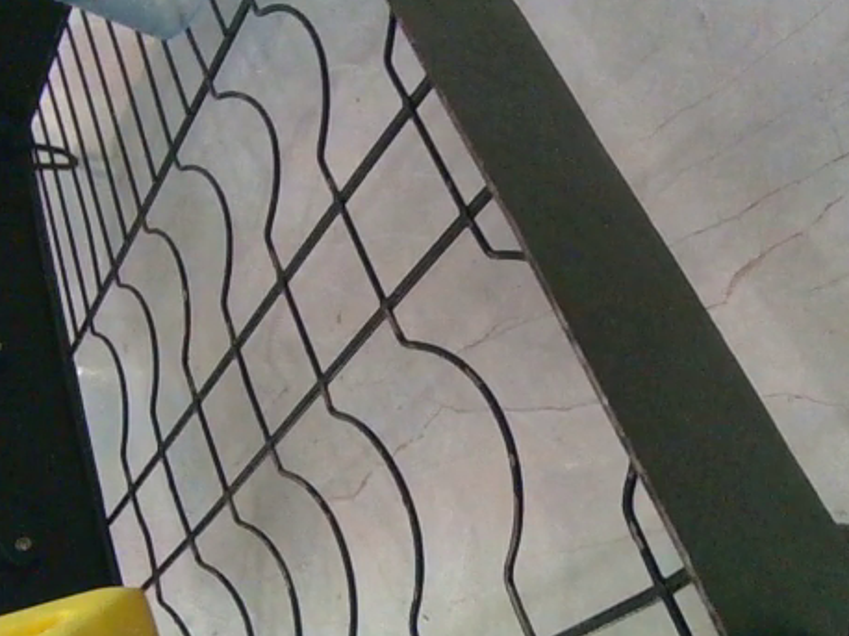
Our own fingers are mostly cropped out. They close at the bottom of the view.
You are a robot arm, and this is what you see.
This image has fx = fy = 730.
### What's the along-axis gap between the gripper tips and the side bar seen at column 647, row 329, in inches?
About 1.1in

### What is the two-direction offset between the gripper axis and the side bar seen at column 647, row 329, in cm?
2.1cm to the right, 2.8cm up

